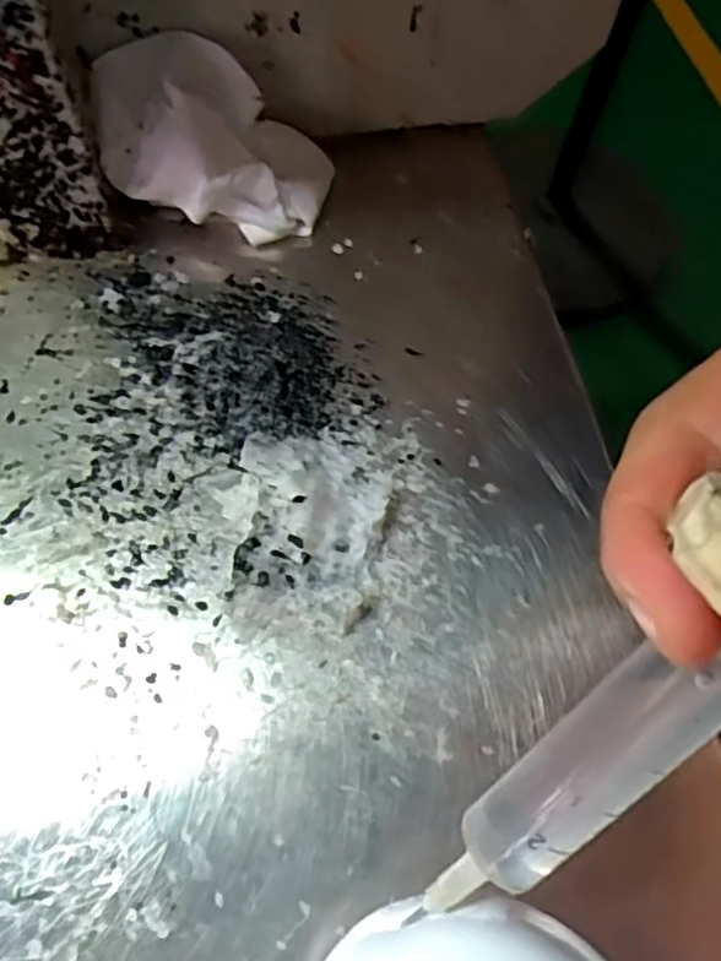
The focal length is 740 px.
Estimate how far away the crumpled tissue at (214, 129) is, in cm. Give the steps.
Edges: (90, 83), (333, 181)
True size ≈ 9.3 cm
Size in the image = √((333 - 90)² + (181 - 83)²) = 262 px
Distance from the camera = focal length × true size / size in the image = 740 × 9.3 / 262 = 26.3 cm
